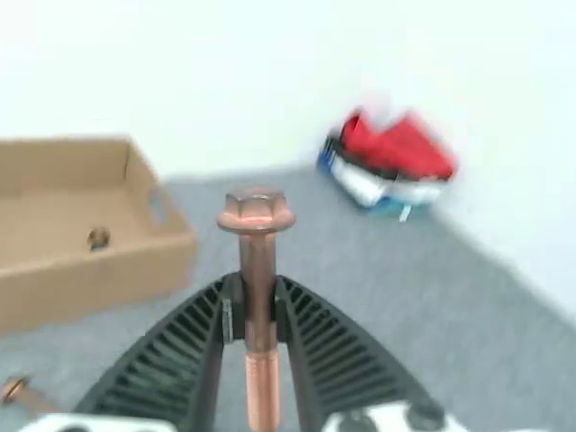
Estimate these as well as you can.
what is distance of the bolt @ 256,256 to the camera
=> 113mm
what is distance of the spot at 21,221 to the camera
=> 443mm
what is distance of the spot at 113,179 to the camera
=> 523mm
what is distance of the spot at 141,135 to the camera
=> 536mm
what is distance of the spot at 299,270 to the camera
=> 518mm
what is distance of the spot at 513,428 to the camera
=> 422mm
